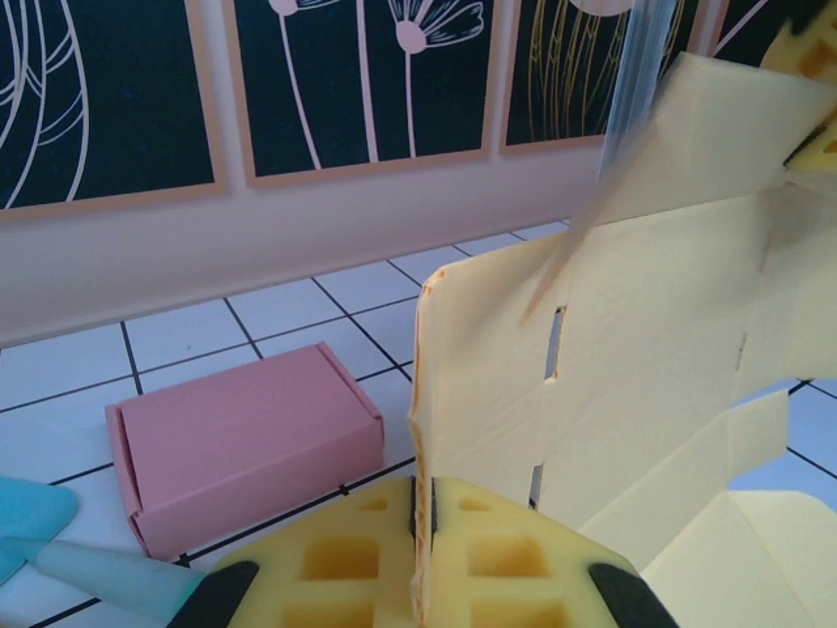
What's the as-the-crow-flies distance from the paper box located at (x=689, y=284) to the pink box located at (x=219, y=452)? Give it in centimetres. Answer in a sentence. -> The distance of the paper box located at (x=689, y=284) from the pink box located at (x=219, y=452) is about 26.7 centimetres.
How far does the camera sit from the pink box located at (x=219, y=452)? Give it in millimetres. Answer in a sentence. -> The pink box located at (x=219, y=452) is at a depth of 308 millimetres.
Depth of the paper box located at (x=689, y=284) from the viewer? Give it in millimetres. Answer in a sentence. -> In camera coordinates, the paper box located at (x=689, y=284) has a depth of 167 millimetres.
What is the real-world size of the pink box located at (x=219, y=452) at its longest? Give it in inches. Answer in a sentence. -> Lengthwise, the pink box located at (x=219, y=452) comes in at around 6.0 inches.
